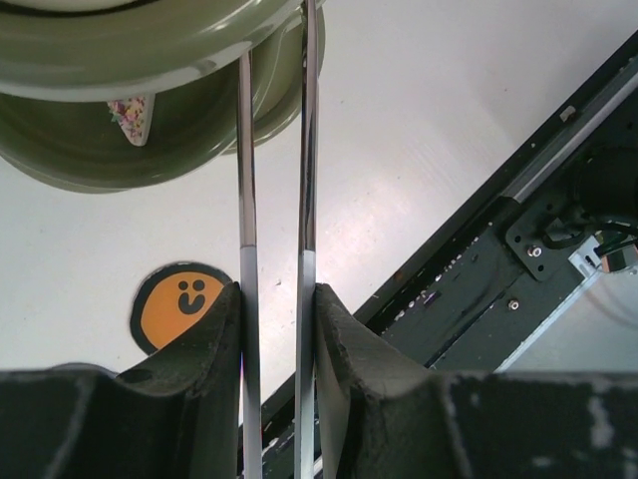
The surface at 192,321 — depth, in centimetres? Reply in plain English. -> The camera is separated from the surface at 192,321 by 34.6 cm.
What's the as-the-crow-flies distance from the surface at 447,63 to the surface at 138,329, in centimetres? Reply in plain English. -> Between the surface at 447,63 and the surface at 138,329, the distance is 33.1 cm.
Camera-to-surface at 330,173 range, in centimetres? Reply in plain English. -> From where the picture was taken, the surface at 330,173 is about 34.9 cm away.
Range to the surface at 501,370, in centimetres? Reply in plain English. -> The camera is separated from the surface at 501,370 by 43.2 cm.
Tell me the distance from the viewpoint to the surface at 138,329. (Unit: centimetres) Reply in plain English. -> From the viewpoint of this photo, the surface at 138,329 is 33.6 cm away.
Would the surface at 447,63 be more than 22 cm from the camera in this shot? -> yes
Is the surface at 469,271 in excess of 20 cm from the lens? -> yes
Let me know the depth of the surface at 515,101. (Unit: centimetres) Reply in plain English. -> The range from the camera to the surface at 515,101 is 37.9 cm.
